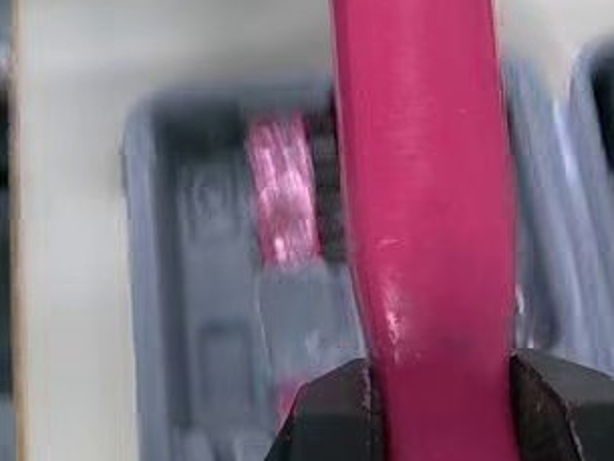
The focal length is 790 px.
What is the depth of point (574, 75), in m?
0.22
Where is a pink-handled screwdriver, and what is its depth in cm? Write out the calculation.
Pixel: (411, 198)
Opposite edges: (360, 318), (511, 307)
Size in the image = √((511 − 360)² + (318 − 307)²) = 151 px
Actual size ≈ 1.8 cm
Distance from the camera = focal length × actual size ÷ size in the image = 790 × 1.8 ÷ 151 = 9.4 cm
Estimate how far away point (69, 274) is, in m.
0.23
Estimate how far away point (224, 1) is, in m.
0.25
